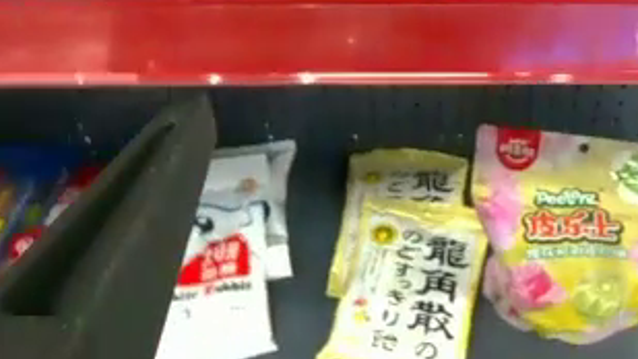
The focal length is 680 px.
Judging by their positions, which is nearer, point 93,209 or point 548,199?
point 93,209

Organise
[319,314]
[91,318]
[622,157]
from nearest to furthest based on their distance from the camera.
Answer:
[91,318] → [622,157] → [319,314]

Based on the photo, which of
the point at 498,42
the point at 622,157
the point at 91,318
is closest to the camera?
the point at 91,318

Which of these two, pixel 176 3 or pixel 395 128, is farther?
pixel 395 128

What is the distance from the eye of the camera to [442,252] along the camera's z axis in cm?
67.4

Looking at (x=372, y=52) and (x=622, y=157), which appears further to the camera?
(x=622, y=157)

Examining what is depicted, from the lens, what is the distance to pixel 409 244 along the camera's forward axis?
0.685m

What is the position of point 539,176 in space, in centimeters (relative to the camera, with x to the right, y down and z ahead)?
(18.1, -0.2, 53.6)

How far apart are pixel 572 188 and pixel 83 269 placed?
49.5 centimetres

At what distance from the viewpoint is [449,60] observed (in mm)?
290

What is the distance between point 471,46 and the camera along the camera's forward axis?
286mm

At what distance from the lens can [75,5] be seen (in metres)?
0.310

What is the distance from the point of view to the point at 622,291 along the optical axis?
57.3 cm

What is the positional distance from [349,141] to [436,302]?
23.9 centimetres

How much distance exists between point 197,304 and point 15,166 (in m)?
0.308

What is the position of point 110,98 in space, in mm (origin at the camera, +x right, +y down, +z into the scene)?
(-228, -92, 803)

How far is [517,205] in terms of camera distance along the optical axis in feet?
1.812

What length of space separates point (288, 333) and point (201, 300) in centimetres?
8.7

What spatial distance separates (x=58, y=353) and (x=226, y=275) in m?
0.607

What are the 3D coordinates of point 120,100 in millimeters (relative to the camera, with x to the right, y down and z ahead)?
(-217, -90, 803)

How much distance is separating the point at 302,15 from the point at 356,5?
23mm

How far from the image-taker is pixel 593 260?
557 mm

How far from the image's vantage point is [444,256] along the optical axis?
67.0 centimetres
